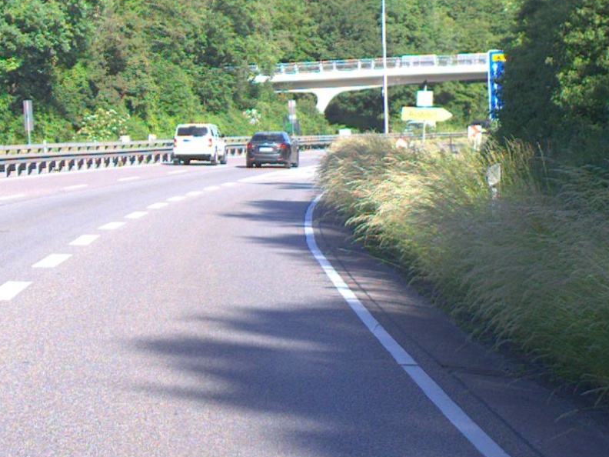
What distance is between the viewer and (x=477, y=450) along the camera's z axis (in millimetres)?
13232

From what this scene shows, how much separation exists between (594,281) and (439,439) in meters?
1.39

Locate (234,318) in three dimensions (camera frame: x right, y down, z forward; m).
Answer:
(-0.58, 0.75, 21.99)

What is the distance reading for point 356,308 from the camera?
933 inches

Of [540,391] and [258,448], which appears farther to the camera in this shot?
[540,391]

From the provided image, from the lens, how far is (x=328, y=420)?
47.4 feet

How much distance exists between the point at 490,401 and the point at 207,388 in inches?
70.8

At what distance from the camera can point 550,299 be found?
47.3 ft

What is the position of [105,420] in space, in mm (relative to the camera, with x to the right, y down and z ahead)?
(-1074, 1033, 14237)

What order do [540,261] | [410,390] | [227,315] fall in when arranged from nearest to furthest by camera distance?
[540,261] → [410,390] → [227,315]

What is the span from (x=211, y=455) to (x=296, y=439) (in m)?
0.81

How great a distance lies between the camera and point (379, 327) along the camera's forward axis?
21.3 metres

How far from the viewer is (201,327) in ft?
68.8

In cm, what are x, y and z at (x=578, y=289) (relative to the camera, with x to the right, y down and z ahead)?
(139, 31, 1355)

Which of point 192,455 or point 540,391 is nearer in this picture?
point 192,455

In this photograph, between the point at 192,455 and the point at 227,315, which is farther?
the point at 227,315

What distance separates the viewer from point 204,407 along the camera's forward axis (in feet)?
49.4

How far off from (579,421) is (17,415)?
313 cm

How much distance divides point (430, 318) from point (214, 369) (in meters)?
5.18

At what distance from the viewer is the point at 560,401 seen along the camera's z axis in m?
16.0

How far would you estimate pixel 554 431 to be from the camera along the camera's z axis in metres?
14.1

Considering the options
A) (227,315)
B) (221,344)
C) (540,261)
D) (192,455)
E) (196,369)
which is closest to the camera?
(192,455)

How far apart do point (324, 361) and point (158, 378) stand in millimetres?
1766
